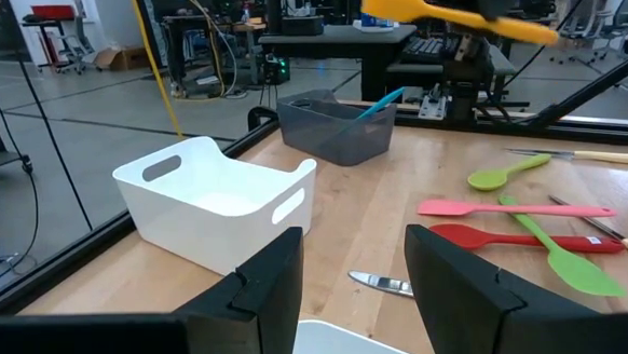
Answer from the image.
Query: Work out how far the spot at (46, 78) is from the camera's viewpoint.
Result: 523.6 centimeters
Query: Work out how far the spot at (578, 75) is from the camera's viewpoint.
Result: 404.0 centimeters
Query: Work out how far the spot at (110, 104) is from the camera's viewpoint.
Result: 410.0 centimeters
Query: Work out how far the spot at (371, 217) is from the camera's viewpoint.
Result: 42.7 centimeters
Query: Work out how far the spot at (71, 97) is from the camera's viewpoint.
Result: 446.5 centimeters
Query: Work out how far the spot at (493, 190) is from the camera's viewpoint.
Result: 47.3 centimeters
